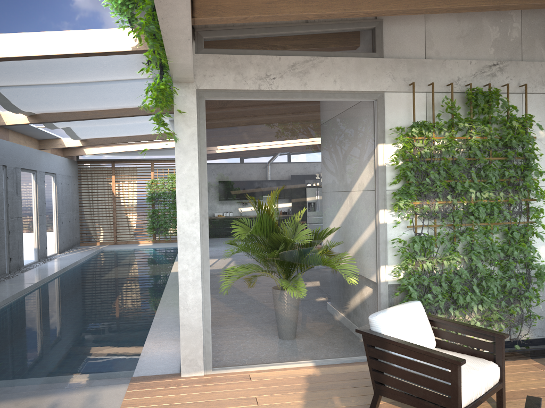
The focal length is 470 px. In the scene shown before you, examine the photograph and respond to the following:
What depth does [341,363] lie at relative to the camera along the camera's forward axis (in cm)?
460

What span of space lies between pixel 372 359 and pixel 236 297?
4.94ft

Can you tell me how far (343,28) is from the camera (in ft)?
15.0

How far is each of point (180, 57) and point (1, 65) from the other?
375cm

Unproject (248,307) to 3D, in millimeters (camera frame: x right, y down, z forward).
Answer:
(-225, 985, 4493)

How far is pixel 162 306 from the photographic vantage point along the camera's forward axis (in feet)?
23.9

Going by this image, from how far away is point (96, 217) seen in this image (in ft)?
57.7

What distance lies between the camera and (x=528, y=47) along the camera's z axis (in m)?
4.88

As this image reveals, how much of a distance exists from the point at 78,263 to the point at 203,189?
32.5ft

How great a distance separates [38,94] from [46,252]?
6845 mm

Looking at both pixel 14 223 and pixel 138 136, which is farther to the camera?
pixel 138 136

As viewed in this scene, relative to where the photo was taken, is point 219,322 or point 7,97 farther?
point 7,97

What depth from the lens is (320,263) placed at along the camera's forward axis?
15.1 ft

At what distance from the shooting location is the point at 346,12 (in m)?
4.03

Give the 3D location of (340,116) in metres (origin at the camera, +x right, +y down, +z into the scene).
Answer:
(0.66, -0.86, 4.60)

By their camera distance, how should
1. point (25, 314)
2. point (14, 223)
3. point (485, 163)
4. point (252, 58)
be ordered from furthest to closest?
1. point (14, 223)
2. point (25, 314)
3. point (485, 163)
4. point (252, 58)

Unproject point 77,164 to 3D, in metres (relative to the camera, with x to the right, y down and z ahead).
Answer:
(-7.05, -1.41, 17.05)

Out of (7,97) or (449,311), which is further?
(7,97)

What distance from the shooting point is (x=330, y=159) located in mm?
4593

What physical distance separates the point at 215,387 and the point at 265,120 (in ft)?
8.07

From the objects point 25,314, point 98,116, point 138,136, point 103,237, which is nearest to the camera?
point 25,314

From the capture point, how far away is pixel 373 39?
465 cm

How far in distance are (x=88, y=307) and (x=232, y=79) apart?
5.00 m
